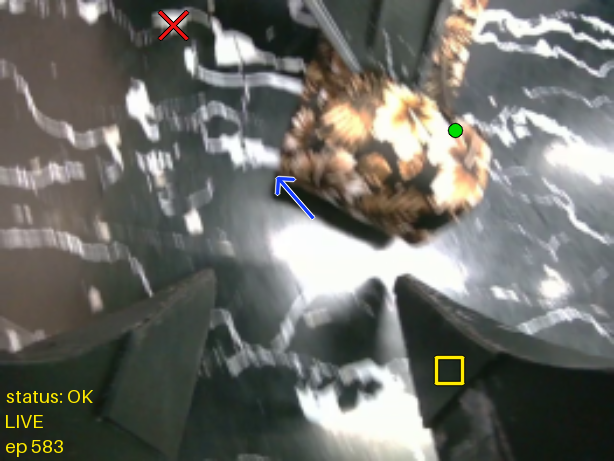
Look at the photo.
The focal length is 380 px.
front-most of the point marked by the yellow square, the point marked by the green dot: the point marked by the yellow square
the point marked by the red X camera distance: 16 centimetres
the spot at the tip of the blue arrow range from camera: 16 centimetres
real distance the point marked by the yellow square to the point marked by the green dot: 8 centimetres
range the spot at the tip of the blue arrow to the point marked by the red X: 8 centimetres
